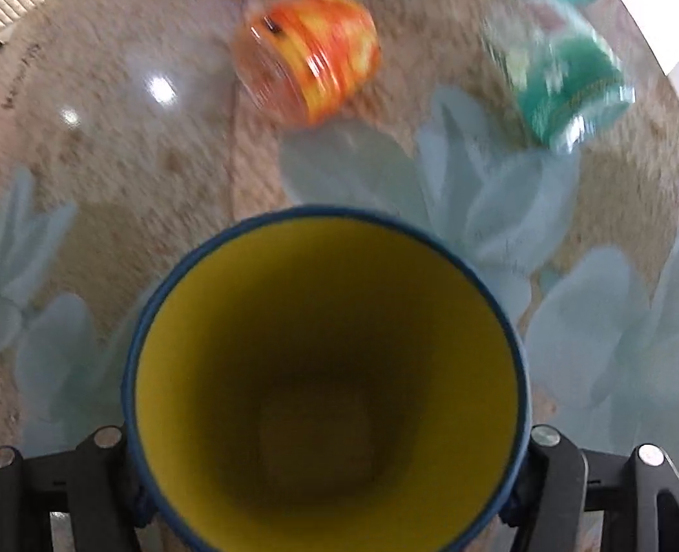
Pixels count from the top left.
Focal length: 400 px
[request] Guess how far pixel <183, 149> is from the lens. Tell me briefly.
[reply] The camera sees pixel <183, 149> at a depth of 22.0 cm.
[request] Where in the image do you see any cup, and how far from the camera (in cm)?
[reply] <323, 395>, 16.7 cm
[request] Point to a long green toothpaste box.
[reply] No long green toothpaste box in view, so I can't say.
